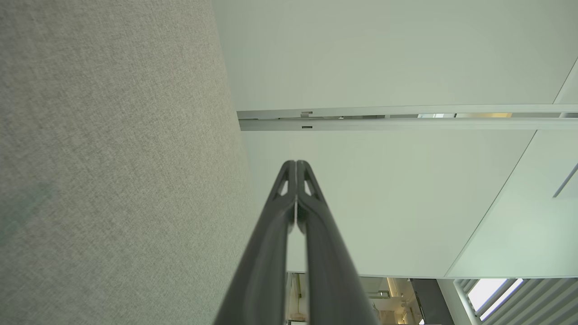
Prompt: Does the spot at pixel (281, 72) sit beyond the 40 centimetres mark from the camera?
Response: Yes.

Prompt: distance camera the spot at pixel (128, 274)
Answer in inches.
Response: 6.4 inches.

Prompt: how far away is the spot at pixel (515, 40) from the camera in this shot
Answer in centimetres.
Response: 58.6 centimetres.

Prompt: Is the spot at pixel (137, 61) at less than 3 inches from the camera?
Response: No.

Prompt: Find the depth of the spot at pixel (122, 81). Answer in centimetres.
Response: 16.1 centimetres.

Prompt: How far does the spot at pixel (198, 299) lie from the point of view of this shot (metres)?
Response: 0.251 metres.

